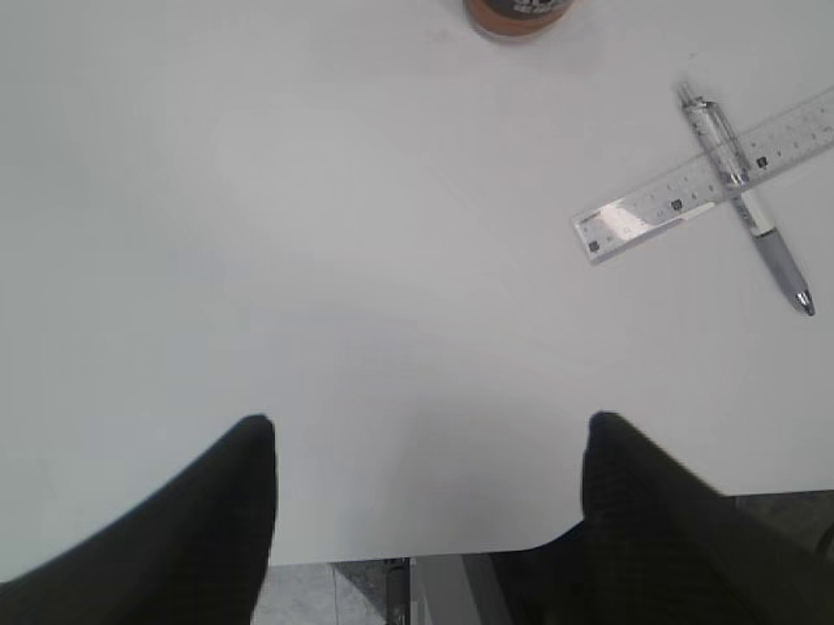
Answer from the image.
[request] Give the lateral move that would center the gripper on the ruler at (710, 184).
A: left by 0.157 m
B: right by 0.157 m
[reply] B
[request] How far should I advance the hand so its fingertips are level with the ruler at (710, 184)?
A: 1.141 m
B: 0.537 m
C: 0.252 m
[reply] C
[request] The grey pen at (742, 194) is on the left or the right of the end effector?
A: right
B: left
[reply] A
[request] I need the approach-axis distance from the fingertips to the grey pen at (742, 194).
A: 0.175 m
B: 0.251 m
[reply] B
[request] In the picture from the camera on the wrist, what's the up/down difference between the ruler at (710, 184) and the gripper's direction line?
[reply] Up by 0.001 m.
